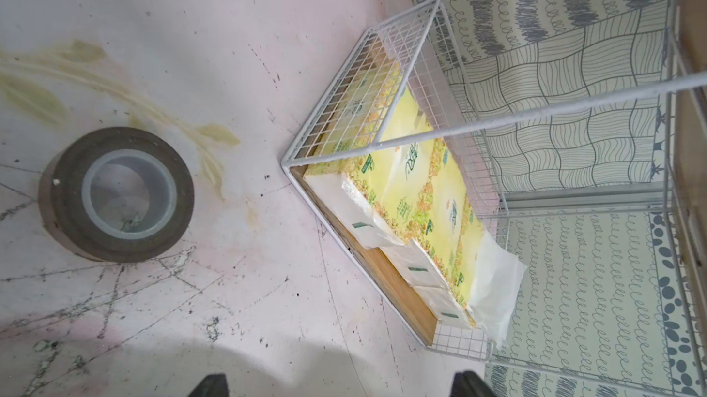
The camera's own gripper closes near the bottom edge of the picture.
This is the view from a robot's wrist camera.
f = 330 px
what's the in-plane offset to the brown tape roll from the tool tip's line
Answer in inches. Return JSON. Use signs: + is right and up. Answer: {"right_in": -4.3, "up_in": 0.9}
Determine if the end effector, advanced 7.6 in along its pointing direction, would still be short of the brown tape roll. Return JSON. Answer: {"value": false}
